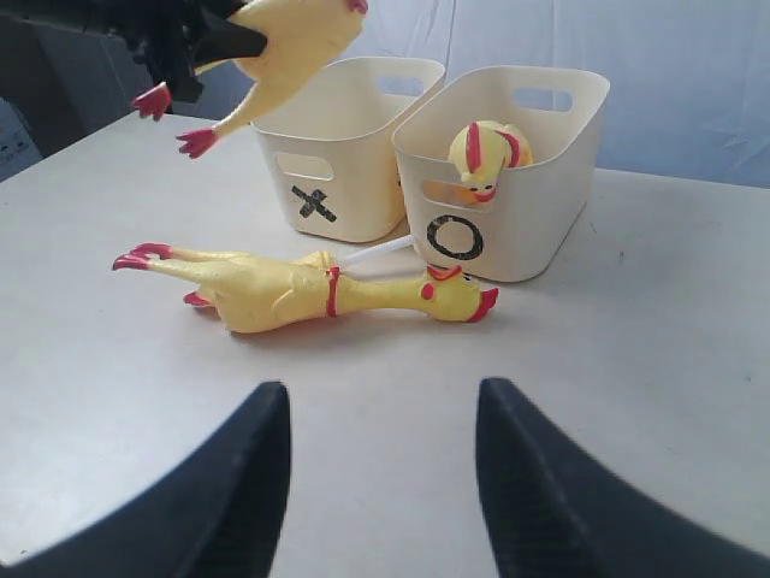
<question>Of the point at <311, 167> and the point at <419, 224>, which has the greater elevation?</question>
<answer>The point at <311, 167>.</answer>
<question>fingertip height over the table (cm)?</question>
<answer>About 31.3 cm.</answer>
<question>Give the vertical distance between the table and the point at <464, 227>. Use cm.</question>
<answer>About 7.2 cm.</answer>
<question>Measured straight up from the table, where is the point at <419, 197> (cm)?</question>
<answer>About 9.7 cm.</answer>
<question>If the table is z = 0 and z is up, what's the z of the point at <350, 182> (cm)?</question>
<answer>About 9.4 cm.</answer>
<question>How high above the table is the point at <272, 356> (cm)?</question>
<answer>About 0.0 cm.</answer>
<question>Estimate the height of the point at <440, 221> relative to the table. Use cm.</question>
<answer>About 7.3 cm.</answer>
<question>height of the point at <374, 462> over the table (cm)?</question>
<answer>About 0.0 cm.</answer>
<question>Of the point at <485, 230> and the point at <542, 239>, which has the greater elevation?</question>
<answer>The point at <485, 230>.</answer>
